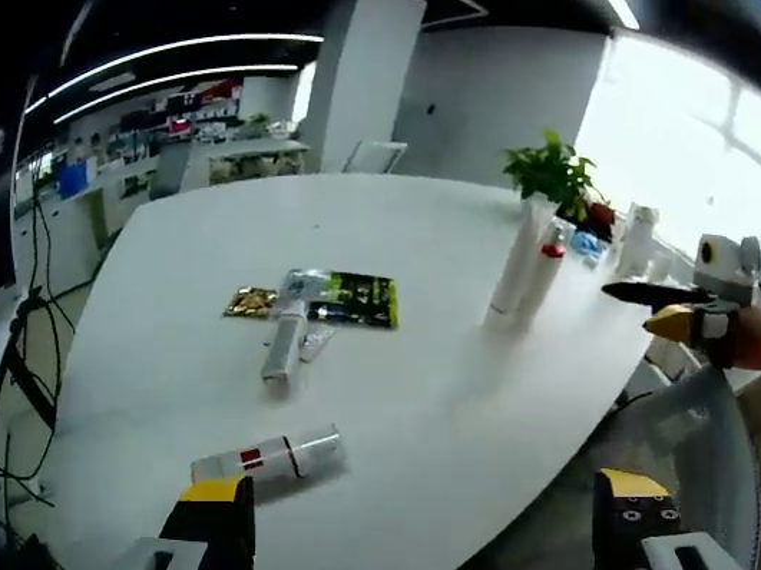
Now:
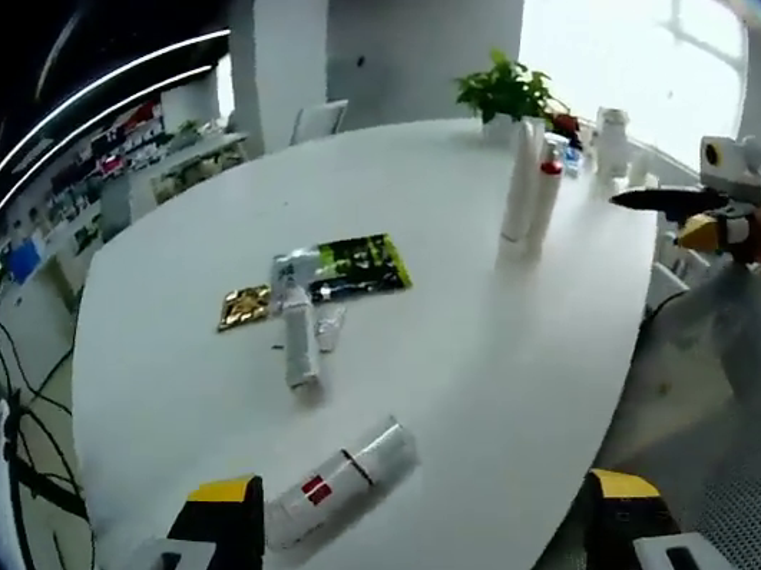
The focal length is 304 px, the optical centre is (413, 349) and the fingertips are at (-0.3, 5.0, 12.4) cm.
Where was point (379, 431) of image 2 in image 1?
[320, 435]
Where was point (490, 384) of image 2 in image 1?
[435, 428]
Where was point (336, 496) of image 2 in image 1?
[264, 470]
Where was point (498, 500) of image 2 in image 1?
[406, 524]
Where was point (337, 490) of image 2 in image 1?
[267, 466]
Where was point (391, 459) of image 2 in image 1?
[321, 459]
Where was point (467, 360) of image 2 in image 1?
[422, 403]
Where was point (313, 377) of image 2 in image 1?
[283, 374]
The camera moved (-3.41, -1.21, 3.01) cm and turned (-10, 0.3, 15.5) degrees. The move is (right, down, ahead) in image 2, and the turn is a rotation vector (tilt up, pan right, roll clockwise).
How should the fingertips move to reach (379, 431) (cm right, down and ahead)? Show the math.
In image 1: (320, 435)
Lens distortion: too large to triangulate
Depth by eye ≈ 19.7 cm
Right of the camera ≈ -2.3 cm
Down from the camera ≈ 5.5 cm
From the fingertips = (right, down, depth) - fingertips = (-2.3, 5.5, 19.7) - (-0.3, 5.0, 12.4) = (-2.0, 0.5, 7.3) cm
Between the fingers? no
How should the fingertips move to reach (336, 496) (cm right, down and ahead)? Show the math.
In image 1: (264, 470)
Lens distortion: too large to triangulate
Depth by eye ≈ 16.3 cm
Right of the camera ≈ -4.6 cm
Down from the camera ≈ 8.8 cm
From the fingertips = (right, down, depth) - fingertips = (-4.6, 8.8, 16.3) - (-0.3, 5.0, 12.4) = (-4.3, 3.8, 3.9) cm
Between the fingers? no
